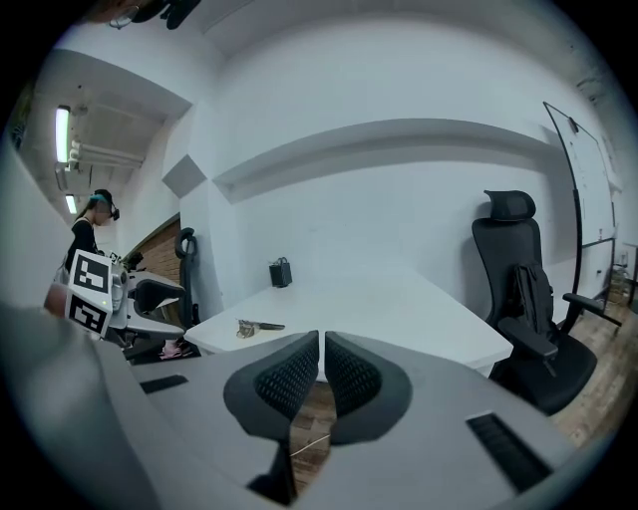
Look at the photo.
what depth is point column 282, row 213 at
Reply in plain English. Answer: In this image, the depth of point column 282, row 213 is roughly 35.8 inches.
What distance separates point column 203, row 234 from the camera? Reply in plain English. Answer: Point column 203, row 234 appears at a camera distance of 33.9 inches.
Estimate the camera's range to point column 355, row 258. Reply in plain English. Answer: The estimated depth of point column 355, row 258 from the camera is 32.6 inches.
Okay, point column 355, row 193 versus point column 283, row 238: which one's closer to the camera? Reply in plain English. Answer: Depth-wise, of point column 355, row 193 and point column 283, row 238, the nearer is point column 355, row 193.
